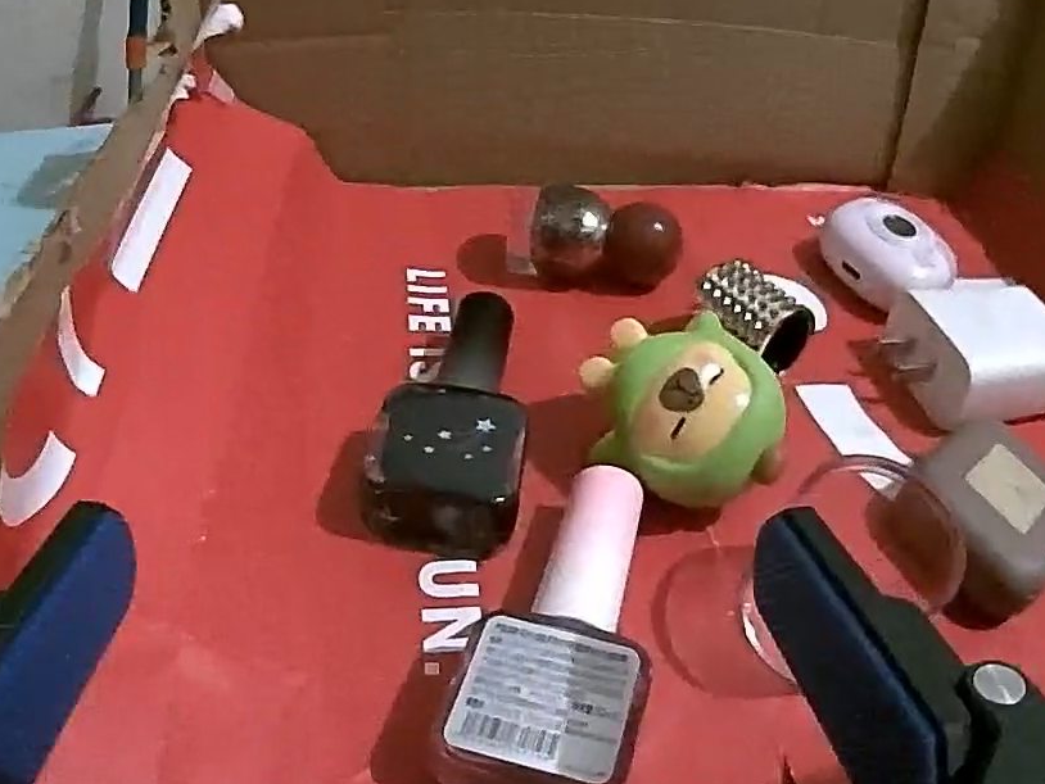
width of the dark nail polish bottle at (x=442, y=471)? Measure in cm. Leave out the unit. 3.2
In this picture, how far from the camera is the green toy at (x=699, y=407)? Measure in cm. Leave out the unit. 16.2
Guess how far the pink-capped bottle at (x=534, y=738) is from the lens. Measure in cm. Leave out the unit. 11.4
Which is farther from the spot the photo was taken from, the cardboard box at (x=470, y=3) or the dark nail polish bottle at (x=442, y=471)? cardboard box
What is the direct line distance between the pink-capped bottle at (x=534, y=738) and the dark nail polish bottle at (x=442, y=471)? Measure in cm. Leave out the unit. 6.2
